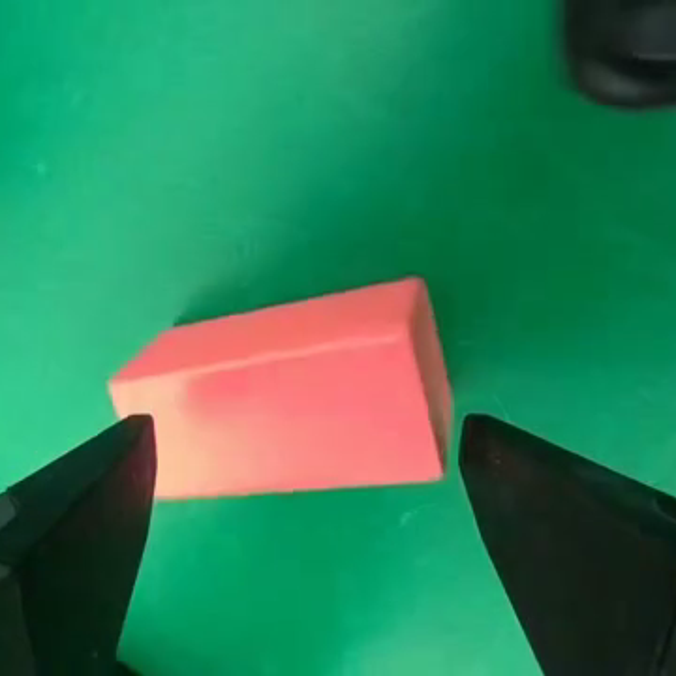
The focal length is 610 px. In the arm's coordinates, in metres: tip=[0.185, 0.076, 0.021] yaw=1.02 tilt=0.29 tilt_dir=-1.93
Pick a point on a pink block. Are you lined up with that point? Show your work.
Pink block: pixel (295, 397)
Spot straight below the gripper: (310, 446)
Offset right in the picture ≈ -0.004 m
Offset up in the picture ≈ 0.010 m
Picture right, in the arm's axes = (cos(yaw), sin(yaw)) = (cos(1.02), sin(1.02)) = (0.523, 0.852)
Picture up, in the arm's axes = (-sin(yaw), cos(yaw)) = (-0.852, 0.523)
Move = offset right × picture right + offset up × picture up = -0.004 × (0.523, 0.852) + 0.010 × (-0.852, 0.523) = (-0.011, 0.002) m
Goal = tip + move = (0.185, 0.076) + (-0.011, 0.002) = (0.174, 0.078) m
Length of the move = √((-0.011)² + 0.002²) = 0.011 m
Lined up (within 0.02 m)? 0.011 < 0.02, so yes
